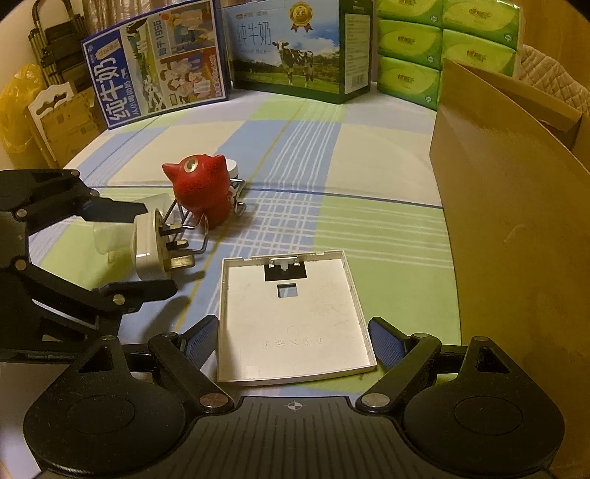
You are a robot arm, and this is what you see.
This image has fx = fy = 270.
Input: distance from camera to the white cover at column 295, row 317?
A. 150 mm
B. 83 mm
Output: A.
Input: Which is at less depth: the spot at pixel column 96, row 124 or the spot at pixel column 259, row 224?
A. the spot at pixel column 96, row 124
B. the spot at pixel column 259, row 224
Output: B.
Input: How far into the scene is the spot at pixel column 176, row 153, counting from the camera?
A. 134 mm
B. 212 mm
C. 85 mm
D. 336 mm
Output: D.
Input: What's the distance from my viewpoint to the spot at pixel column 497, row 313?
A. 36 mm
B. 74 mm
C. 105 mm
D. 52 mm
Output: C.
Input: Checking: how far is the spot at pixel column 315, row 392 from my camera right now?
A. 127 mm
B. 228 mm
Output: A.
